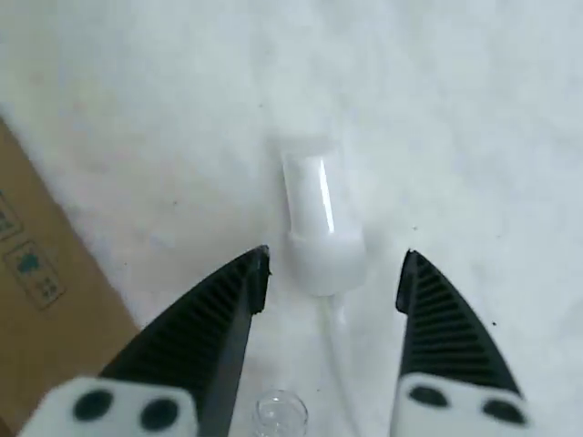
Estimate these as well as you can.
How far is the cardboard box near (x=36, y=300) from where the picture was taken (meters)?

0.117

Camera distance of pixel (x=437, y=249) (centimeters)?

13.5

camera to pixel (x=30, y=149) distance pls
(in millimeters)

134

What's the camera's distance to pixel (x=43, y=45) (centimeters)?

12.5

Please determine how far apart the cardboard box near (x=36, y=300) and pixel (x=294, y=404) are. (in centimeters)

9.7

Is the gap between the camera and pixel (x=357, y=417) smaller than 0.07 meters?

No.

